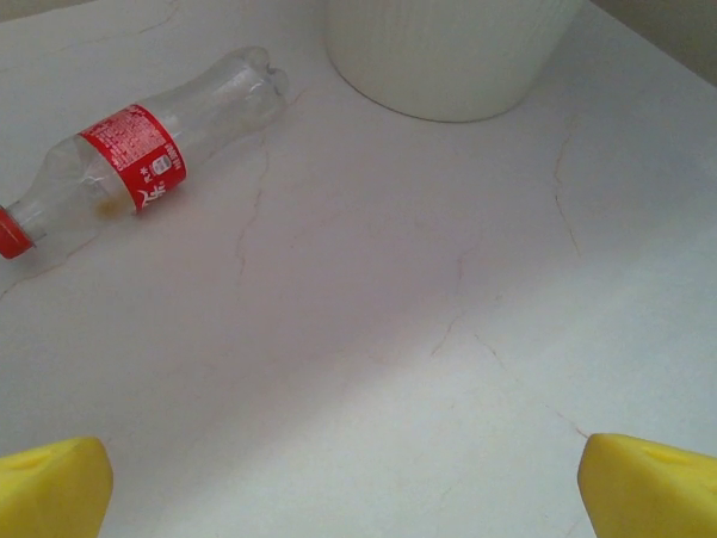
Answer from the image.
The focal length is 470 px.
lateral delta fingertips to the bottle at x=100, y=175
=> left by 156 mm
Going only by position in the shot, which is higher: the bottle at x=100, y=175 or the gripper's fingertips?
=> the bottle at x=100, y=175
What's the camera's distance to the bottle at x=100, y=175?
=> 303 mm
